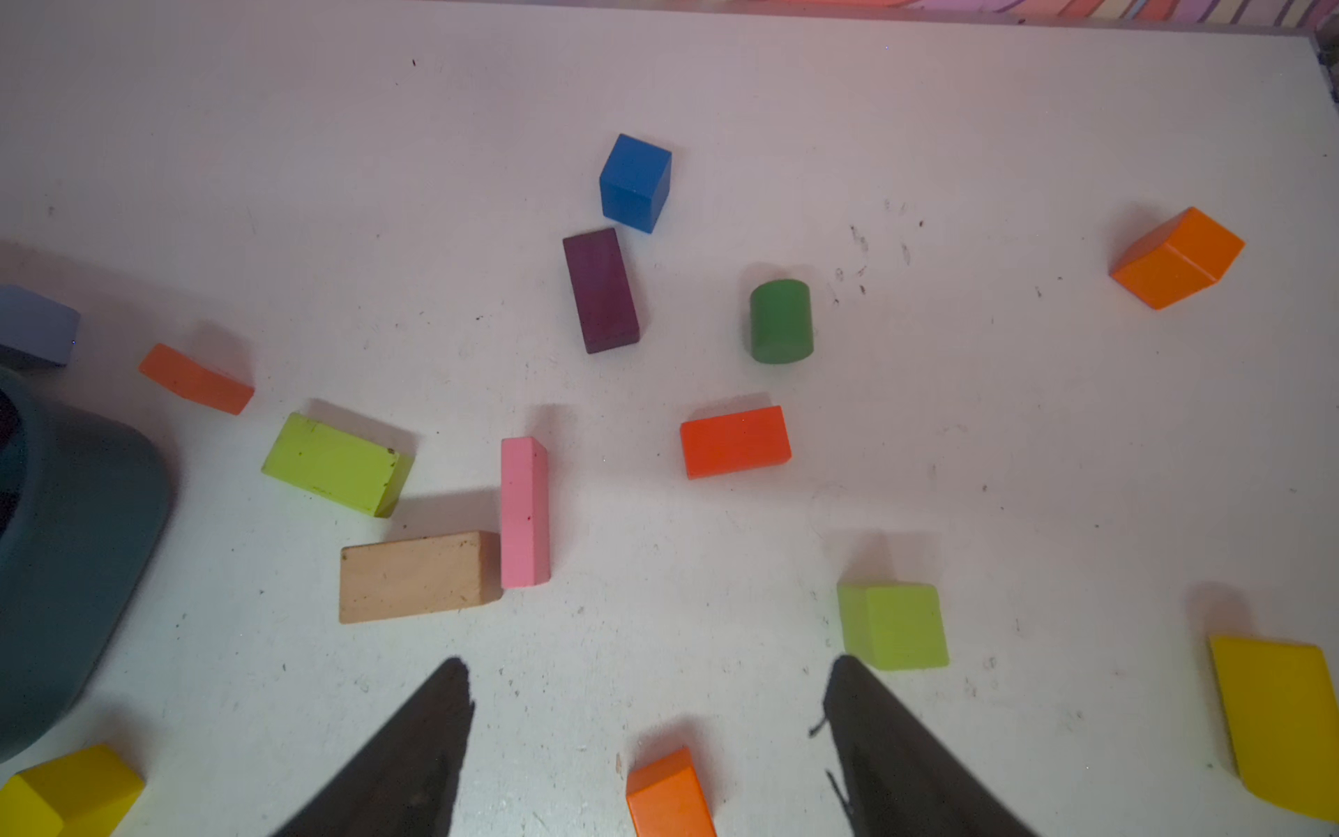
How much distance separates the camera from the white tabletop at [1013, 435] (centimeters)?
Roughly 24.3 centimeters.

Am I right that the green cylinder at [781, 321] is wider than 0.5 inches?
Yes

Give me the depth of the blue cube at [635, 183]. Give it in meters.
Its depth is about 0.246 meters.

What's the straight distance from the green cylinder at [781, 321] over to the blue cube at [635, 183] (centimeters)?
Estimated: 10.2 centimeters.

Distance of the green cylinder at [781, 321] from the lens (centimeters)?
The green cylinder at [781, 321] sits about 23.0 centimeters away.

